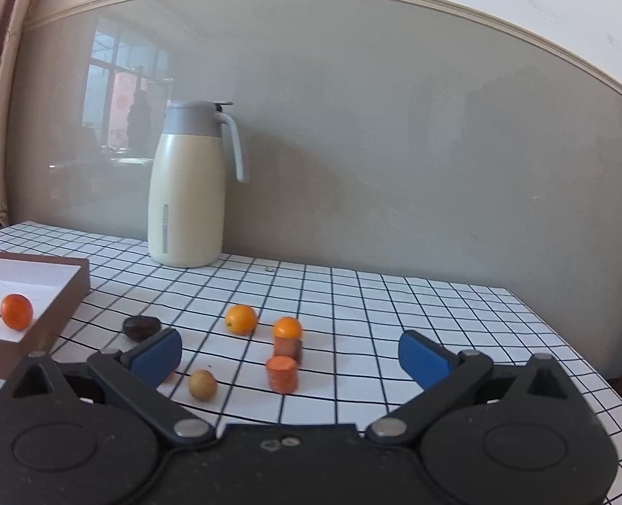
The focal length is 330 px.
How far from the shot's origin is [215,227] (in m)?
0.535

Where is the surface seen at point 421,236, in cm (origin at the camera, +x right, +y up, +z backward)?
(21.4, 3.1, -62.4)

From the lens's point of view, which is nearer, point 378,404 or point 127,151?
point 378,404

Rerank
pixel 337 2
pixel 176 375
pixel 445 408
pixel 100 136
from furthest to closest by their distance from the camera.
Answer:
pixel 100 136 → pixel 337 2 → pixel 176 375 → pixel 445 408

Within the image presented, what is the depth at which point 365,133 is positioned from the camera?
22.89 inches

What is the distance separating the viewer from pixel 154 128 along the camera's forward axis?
589 millimetres

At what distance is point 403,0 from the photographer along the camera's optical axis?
0.503 metres

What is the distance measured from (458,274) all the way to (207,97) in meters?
0.608

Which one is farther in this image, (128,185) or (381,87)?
(128,185)

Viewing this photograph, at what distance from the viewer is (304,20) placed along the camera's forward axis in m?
0.527

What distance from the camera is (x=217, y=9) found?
0.522 metres

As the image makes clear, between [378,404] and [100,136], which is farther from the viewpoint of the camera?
[100,136]

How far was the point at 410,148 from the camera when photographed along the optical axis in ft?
1.917

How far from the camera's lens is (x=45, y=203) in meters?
0.631

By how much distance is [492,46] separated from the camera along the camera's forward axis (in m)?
0.517

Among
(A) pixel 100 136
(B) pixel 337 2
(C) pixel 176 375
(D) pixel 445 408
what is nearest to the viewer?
(D) pixel 445 408

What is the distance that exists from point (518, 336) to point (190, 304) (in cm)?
47.6

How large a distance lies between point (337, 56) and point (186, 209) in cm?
38.7

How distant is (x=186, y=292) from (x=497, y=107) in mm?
658

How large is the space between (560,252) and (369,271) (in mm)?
468

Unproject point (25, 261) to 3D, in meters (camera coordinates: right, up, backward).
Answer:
(-0.400, -0.013, -0.346)

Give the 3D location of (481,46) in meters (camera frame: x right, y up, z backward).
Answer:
(0.351, 0.413, -0.520)

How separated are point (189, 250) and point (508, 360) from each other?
1.631 ft
